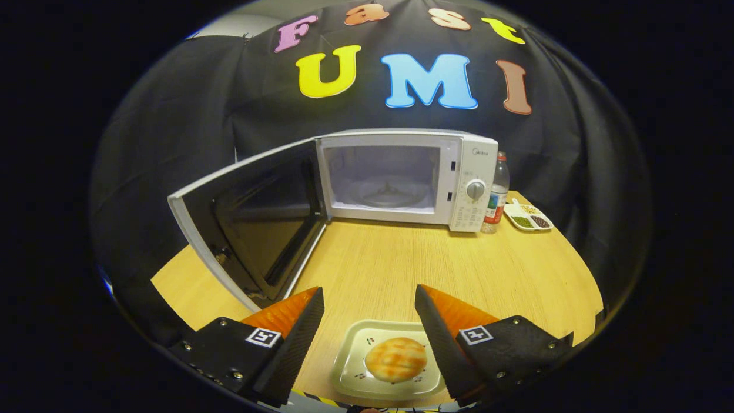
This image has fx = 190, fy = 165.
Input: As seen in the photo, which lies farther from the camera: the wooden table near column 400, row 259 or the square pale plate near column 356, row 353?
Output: wooden table
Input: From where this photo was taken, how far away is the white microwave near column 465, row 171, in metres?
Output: 0.327
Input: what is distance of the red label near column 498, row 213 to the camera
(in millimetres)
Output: 376
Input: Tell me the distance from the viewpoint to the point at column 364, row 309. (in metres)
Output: 0.258
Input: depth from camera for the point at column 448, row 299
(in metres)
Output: 0.105
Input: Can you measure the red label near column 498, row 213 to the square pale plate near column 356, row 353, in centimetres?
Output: 43.0
